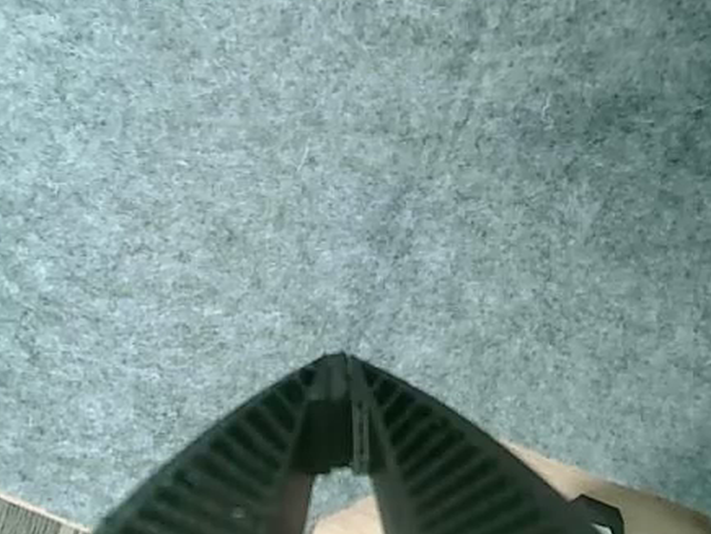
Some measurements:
distance camera the grey felt table cover at (359, 103)
I need it in inches.
About 8.3 inches
How far into the scene is the point at (227, 371), counting from the camera? I need it in inches.
About 9.5 inches
Say the depth of the point at (558, 151). I need it in inches.
About 8.1 inches
